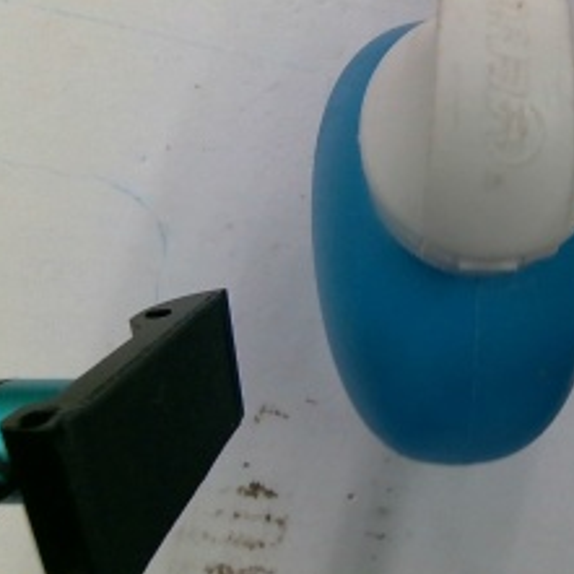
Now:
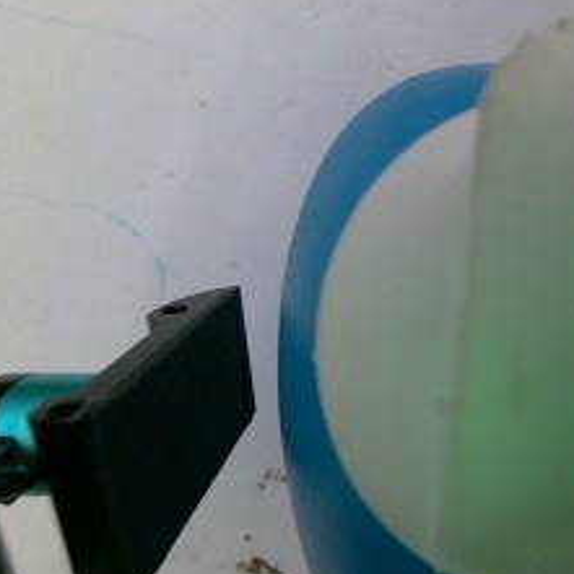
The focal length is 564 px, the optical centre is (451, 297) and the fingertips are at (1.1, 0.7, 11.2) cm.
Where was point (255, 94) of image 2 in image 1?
[244, 78]
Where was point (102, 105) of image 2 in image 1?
[105, 87]
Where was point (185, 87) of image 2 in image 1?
[180, 71]
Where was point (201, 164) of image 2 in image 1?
[196, 139]
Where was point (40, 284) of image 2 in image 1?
[52, 247]
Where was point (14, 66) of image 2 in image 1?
[23, 52]
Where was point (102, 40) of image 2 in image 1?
[103, 30]
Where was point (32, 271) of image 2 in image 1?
[45, 235]
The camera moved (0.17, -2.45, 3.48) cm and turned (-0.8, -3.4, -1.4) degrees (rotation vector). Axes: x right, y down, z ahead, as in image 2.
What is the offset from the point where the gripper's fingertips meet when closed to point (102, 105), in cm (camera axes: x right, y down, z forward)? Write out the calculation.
Same point in image 1: (105, 87)
Lens distortion: small
With the camera's turn undone = (105, 87) rotated by (0.8, 3.4, 1.4) degrees = (153, 77)
Shift in x = 153 - 102 = 51 px
Pixels from centre = 153 - 451 = -298 px
Depth = (focal length × move right - pixels from centre × move ahead) / shift = (564 × 0.17 - (-298) × 3.48) / 51 = (95.88 - (-1037.04)) / 51 = 1132.92 / 51 = 22.2 cm
Right of the camera ≈ -13.9 cm
Down from the camera ≈ -7.6 cm
Offset = (right, down, depth) - fingertips = (-13.9, -7.6, 22.2) - (1.1, 0.7, 11.2) = (-15.0, -8.3, 11.0) cm
Would the fingertips close on that exact spot? no
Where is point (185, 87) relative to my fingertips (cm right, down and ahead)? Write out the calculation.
Same point in image 1: (180, 71)
Lens distortion: small
With the camera's turn undone = (180, 71) rotated by (0.8, 3.4, 1.4) degrees = (224, 62)
Shift in x = 224 - 185 = 39 px
Pixels from centre = 224 - 451 = -227 px
Depth = (focal length × move right - pixels from centre × move ahead) / shift = (564 × 0.17 - (-227) × 3.48) / 39 = (95.88 - (-789.96)) / 39 = 885.84 / 39 = 22.7 cm
Right of the camera ≈ -10.8 cm
Down from the camera ≈ -8.6 cm
Offset = (right, down, depth) - fingertips = (-10.8, -8.6, 22.7) - (1.1, 0.7, 11.2) = (-11.9, -9.3, 11.5) cm
Would the fingertips close on that exact spot? no
